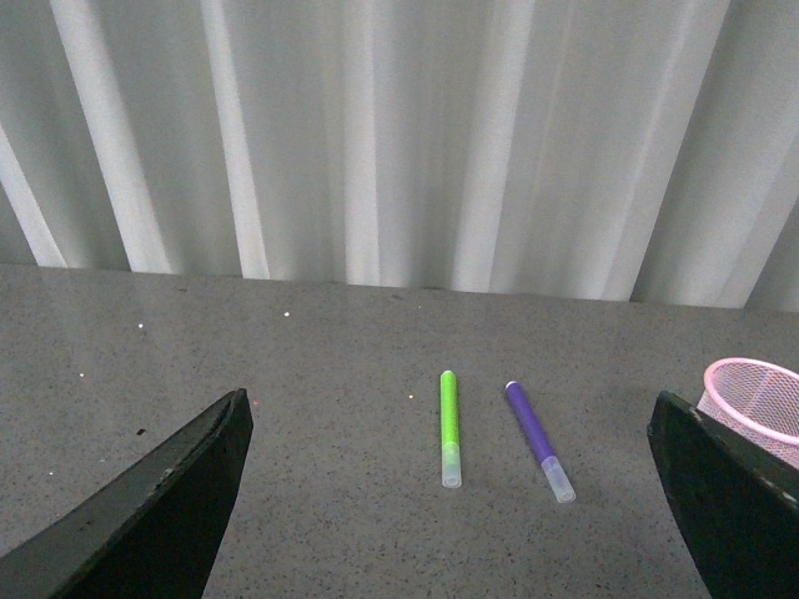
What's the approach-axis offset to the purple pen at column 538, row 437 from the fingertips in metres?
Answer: The purple pen at column 538, row 437: 0.246 meters.
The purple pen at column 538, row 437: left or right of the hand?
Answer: Right.
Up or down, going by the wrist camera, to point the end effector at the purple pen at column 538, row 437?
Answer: Should be down.
